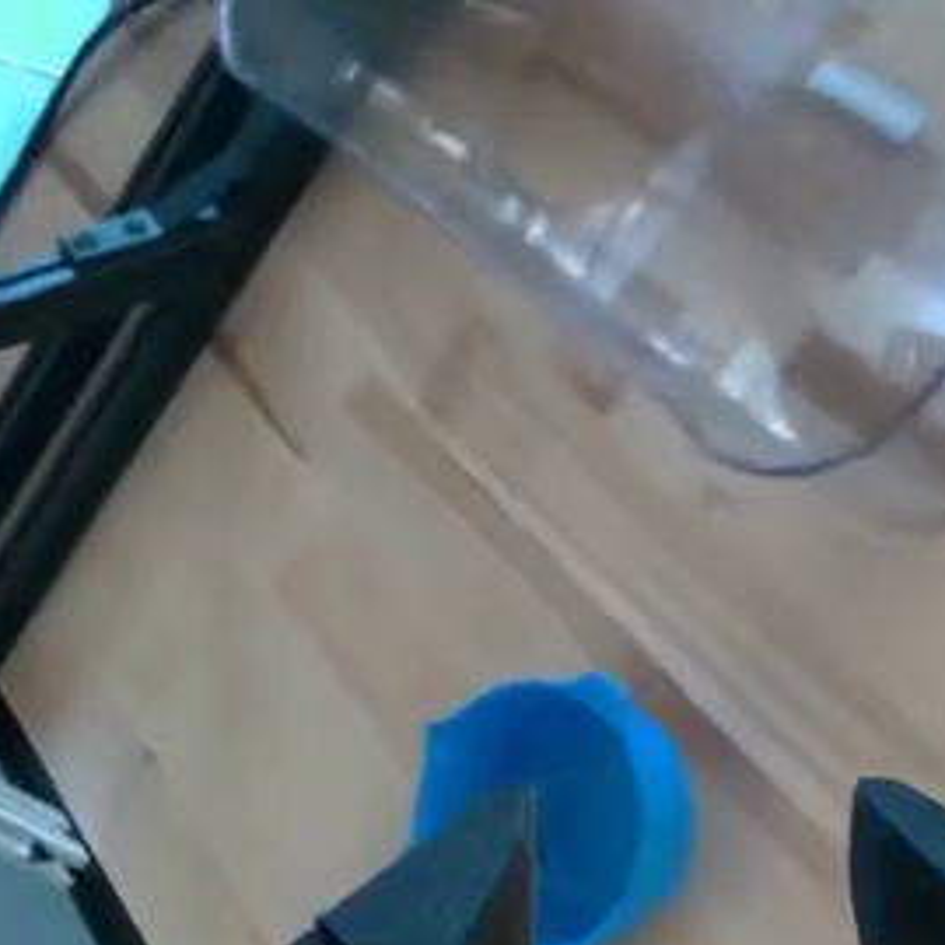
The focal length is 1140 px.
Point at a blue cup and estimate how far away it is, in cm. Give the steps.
Location: (558, 740)
Endpoints: (462, 710), (660, 908)
Apparent span = sqrt((660 - 462)**2 + (908 - 710)**2) = 280 px
Real span ~ 8.1 cm
Depth = focal length * real span / apparent span = 1140 * 8.1 / 280 = 33.0 cm
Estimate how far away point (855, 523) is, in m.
0.323
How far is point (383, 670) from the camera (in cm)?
40.3
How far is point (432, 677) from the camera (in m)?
0.391
